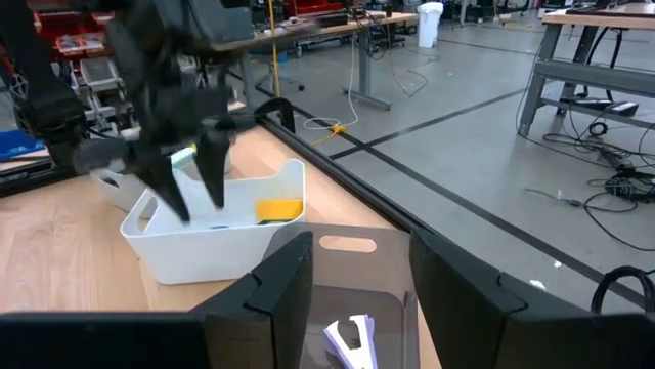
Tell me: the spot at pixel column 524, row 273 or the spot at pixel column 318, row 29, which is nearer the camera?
spot at pixel column 524, row 273
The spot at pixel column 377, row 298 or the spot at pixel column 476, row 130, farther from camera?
spot at pixel column 476, row 130
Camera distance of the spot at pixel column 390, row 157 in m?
2.34
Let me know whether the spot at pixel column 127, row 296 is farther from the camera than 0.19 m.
Yes
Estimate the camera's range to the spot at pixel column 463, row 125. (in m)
2.72
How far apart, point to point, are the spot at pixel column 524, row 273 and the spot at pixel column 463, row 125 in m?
1.59
